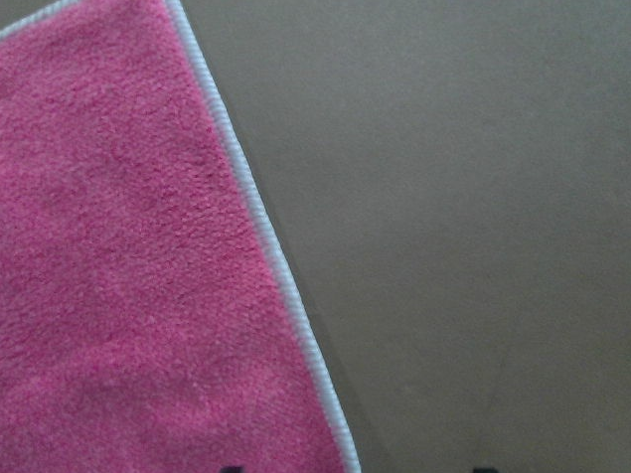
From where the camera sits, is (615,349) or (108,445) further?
(108,445)

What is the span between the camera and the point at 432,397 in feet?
0.51

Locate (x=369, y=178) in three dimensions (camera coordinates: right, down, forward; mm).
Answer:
(19, -21, 164)

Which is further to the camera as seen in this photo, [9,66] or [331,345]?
[9,66]

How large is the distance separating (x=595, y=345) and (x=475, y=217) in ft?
0.19

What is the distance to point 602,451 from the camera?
14.7 centimetres

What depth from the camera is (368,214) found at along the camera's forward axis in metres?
0.16

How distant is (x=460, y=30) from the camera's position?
0.16 meters

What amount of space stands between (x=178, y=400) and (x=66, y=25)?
15.4 centimetres

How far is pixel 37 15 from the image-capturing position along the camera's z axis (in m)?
0.19

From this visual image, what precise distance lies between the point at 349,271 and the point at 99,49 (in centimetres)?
13.3

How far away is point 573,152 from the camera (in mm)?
154

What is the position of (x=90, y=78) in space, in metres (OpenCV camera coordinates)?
(-0.089, -0.063, 0.182)

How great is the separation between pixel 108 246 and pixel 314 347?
0.288ft

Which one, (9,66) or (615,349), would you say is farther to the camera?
(9,66)

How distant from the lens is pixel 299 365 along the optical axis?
0.16 meters

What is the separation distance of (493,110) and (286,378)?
11.8cm

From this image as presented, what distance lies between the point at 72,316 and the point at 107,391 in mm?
32

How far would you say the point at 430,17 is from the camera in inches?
6.45

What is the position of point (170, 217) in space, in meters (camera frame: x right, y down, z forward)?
(-0.055, -0.007, 0.174)

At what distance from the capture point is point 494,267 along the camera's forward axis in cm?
15.6
